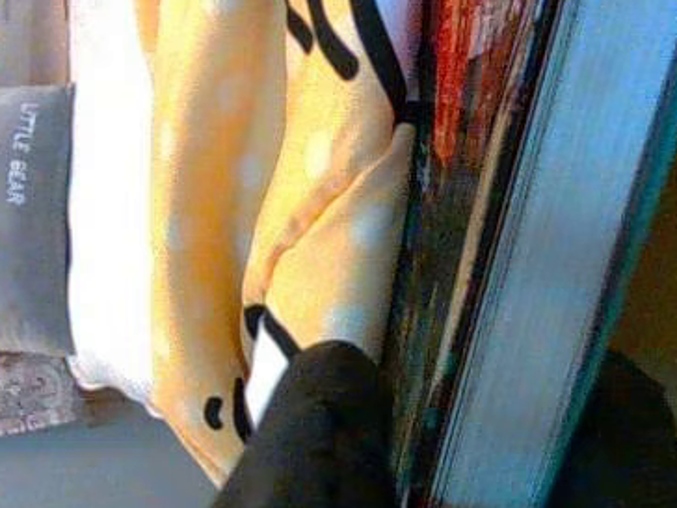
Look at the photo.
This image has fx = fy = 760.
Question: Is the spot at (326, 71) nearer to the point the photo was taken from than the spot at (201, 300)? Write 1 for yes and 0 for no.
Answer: 1

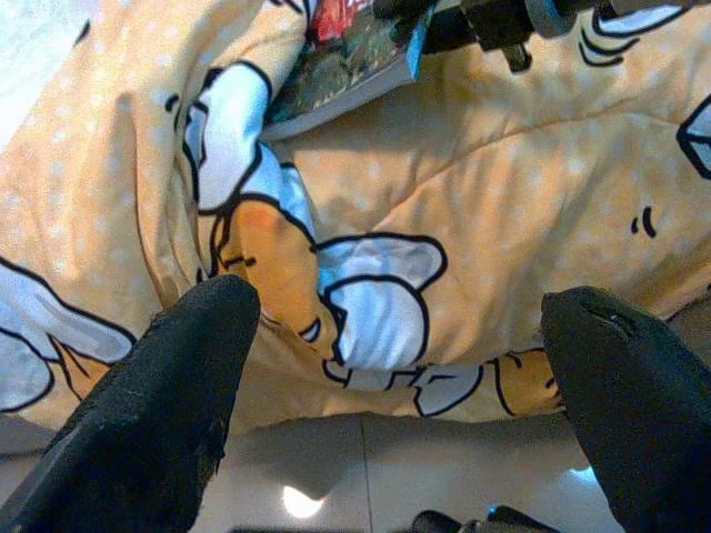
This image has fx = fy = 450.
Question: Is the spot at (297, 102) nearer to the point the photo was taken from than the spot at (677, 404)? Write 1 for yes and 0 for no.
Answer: 0

